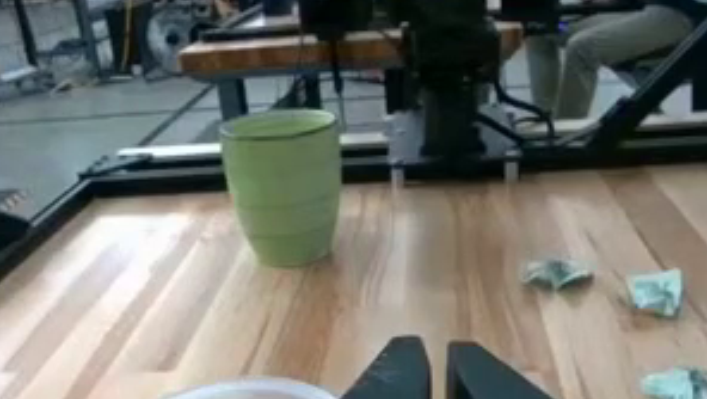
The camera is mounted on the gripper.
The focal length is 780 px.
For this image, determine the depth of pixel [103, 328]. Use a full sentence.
The depth of pixel [103, 328] is 521 millimetres.
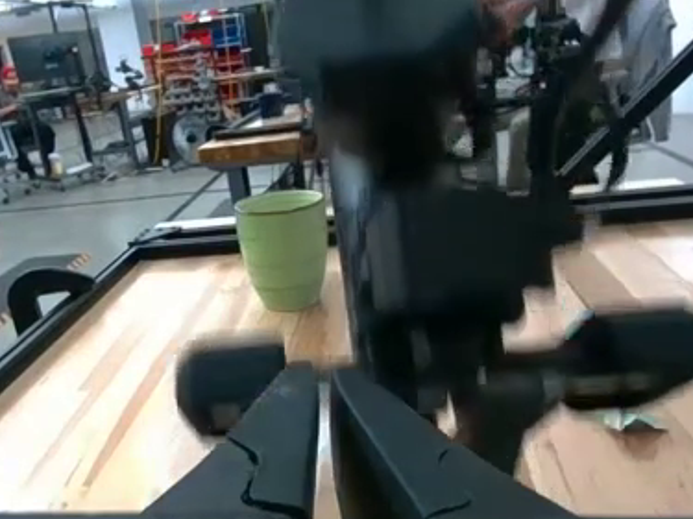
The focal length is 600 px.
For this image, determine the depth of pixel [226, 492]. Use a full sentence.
The depth of pixel [226, 492] is 59 millimetres.
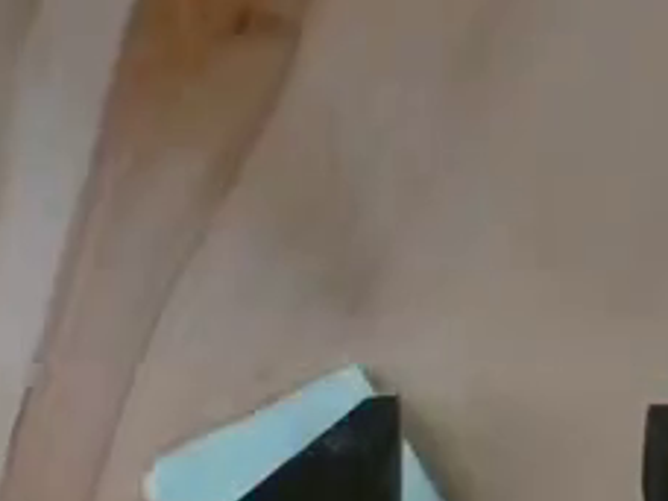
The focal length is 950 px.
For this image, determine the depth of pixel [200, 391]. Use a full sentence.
The depth of pixel [200, 391] is 130 millimetres.
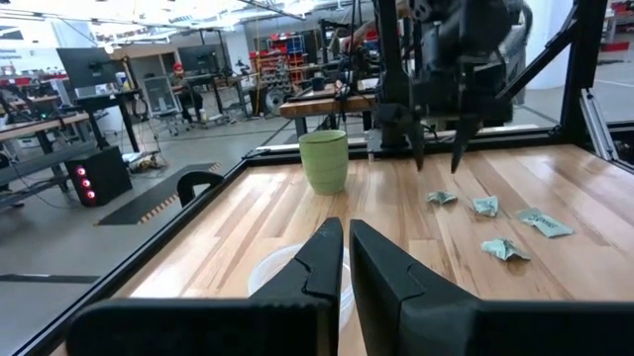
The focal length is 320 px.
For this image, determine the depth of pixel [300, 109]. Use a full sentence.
The depth of pixel [300, 109] is 1527 millimetres.
